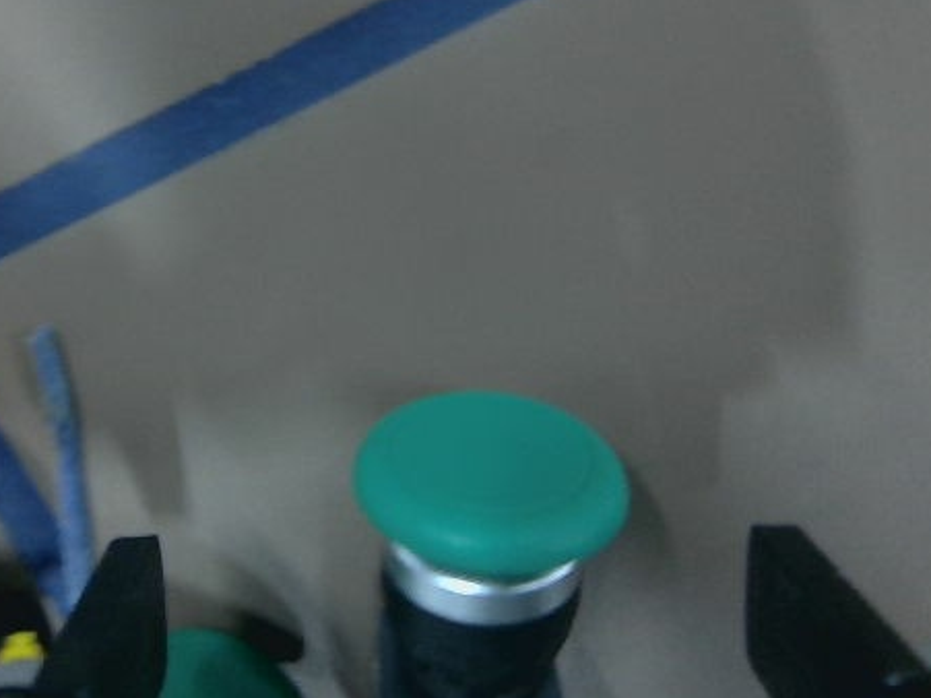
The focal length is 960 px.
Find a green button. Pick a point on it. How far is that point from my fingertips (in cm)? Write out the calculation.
Where the fingertips would meet: pixel (447, 553), depth ≈ 16.0 cm
Green button: pixel (502, 490), depth ≈ 13.6 cm
Ahead = object depth - fingertip depth = 13.6 - 16.0 = -2.4 cm
Right of the fingertips ≈ 0.6 cm
Down from the fingertips ≈ -1.8 cm
Straight-line distance = sqrt(ahead^2 + right^2 + down^2) = sqrt((-2.4)^2 + 0.6^2 + (-1.8)^2) = 3.1 cm
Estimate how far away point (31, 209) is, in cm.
15.7
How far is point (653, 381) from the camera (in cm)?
16.3
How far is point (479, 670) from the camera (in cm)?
13.5
